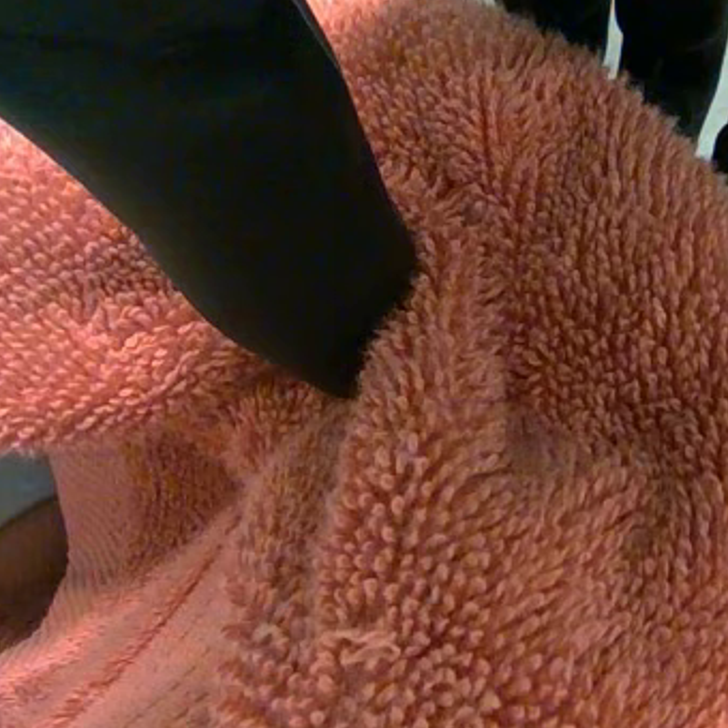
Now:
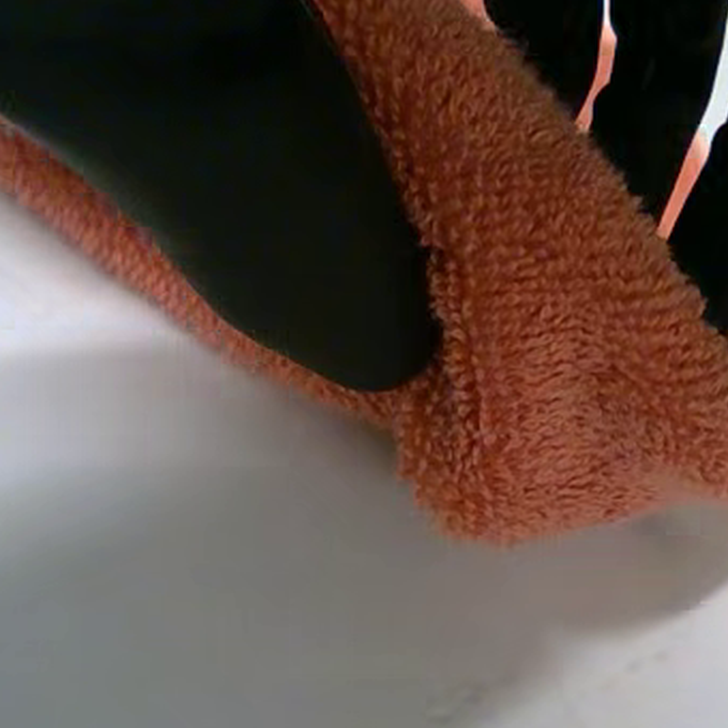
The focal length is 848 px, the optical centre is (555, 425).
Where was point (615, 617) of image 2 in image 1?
out of view
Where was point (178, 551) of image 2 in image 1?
out of view
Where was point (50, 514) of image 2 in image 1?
out of view
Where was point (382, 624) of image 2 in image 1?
out of view
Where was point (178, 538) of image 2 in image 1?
out of view
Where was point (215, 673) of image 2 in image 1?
out of view
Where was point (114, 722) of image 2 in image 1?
out of view
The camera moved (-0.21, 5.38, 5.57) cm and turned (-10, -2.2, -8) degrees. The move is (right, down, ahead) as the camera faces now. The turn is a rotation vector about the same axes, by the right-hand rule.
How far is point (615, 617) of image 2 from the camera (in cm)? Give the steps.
Same point in image 1: out of view, so can't triangulate
Depth by eye ≈ 14.9 cm
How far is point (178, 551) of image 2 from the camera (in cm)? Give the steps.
Same point in image 1: out of view, so can't triangulate
Depth by eye ≈ 11.4 cm
